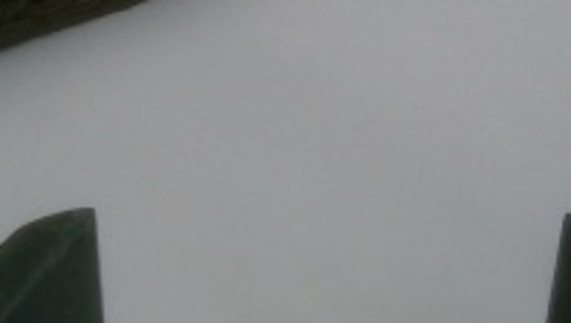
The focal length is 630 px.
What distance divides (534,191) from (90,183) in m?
0.20

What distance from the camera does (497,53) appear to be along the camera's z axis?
36.5cm

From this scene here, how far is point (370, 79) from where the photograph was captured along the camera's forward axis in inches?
13.66

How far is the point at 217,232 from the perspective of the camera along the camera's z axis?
0.850ft

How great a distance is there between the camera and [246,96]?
337 mm

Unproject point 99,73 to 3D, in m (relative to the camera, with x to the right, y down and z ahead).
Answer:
(-0.107, -0.050, 0.360)

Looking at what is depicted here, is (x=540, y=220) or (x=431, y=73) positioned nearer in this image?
(x=540, y=220)

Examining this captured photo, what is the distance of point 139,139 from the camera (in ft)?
1.02

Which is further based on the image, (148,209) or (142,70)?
(142,70)

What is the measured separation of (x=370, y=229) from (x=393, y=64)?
0.13m

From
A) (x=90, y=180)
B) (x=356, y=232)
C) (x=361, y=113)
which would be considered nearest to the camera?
(x=356, y=232)

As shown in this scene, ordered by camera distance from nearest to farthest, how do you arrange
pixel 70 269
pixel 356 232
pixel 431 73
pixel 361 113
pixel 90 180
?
pixel 70 269 < pixel 356 232 < pixel 90 180 < pixel 361 113 < pixel 431 73

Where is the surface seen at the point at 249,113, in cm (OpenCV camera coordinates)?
(-1.9, -2.4, 32.4)

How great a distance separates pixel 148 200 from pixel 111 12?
19.2 centimetres

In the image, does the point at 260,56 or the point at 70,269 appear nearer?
the point at 70,269

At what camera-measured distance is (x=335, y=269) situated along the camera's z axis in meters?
0.24

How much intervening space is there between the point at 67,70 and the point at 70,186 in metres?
0.10

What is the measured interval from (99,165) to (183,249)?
2.83 inches

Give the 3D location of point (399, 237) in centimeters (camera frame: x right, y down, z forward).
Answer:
(4.6, 3.1, 25.4)

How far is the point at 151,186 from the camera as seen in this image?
28.3cm

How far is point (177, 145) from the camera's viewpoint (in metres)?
0.30

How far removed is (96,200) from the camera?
0.28 meters

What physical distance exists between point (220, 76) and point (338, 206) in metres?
0.12
